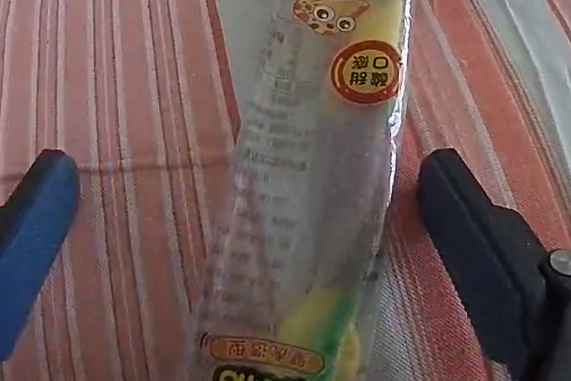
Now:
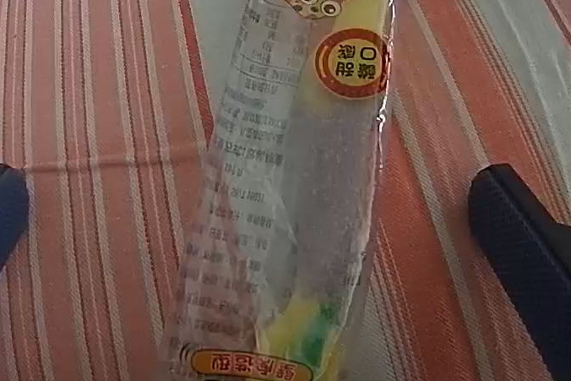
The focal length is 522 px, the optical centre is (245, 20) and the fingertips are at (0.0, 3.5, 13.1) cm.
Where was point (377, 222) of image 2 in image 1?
[394, 222]
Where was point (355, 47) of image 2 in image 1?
[368, 58]
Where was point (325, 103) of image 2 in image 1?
[340, 110]
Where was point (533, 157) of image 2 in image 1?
[542, 163]
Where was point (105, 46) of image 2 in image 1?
[136, 54]
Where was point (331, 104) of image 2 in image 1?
[345, 110]
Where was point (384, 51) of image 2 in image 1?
[397, 59]
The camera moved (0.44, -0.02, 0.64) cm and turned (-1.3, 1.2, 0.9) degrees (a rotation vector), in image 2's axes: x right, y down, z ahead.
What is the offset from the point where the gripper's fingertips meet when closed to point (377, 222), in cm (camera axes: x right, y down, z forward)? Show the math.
Same point in image 1: (394, 222)
Lens distortion: too large to triangulate
Depth by eye ≈ 10.7 cm
Right of the camera ≈ 2.9 cm
Down from the camera ≈ 4.5 cm
From the fingertips = (right, down, depth) - fingertips = (2.9, 4.5, 10.7) - (0.0, 3.5, 13.1) = (2.9, 1.0, -2.4) cm
Is that point where the fingertips would close? maybe
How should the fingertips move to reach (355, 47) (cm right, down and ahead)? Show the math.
Same point in image 1: (368, 58)
Lens distortion: too large to triangulate
Depth by eye ≈ 11.7 cm
Right of the camera = (x - centre x) × depth / focal length = (355 - 245) × 11.7 / 522 = 2.5 cm
Down from the camera = (y - centre y) × depth / focal length = (47 - 20) × 11.7 / 522 = 0.6 cm
From the fingertips = (right, down, depth) - fingertips = (2.5, 0.6, 11.7) - (0.0, 3.5, 13.1) = (2.5, -2.9, -1.4) cm
Is that point where the fingertips would close? no
